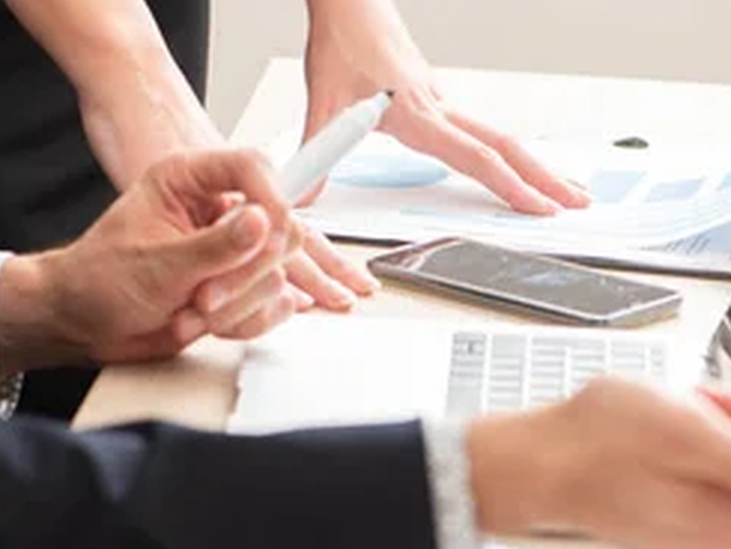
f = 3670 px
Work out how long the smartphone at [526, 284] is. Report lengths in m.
About 0.15 metres, I think.
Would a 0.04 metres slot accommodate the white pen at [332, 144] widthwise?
yes
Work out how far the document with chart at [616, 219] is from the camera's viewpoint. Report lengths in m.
Its depth is about 1.86 metres.
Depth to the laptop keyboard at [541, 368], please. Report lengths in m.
1.63 metres.
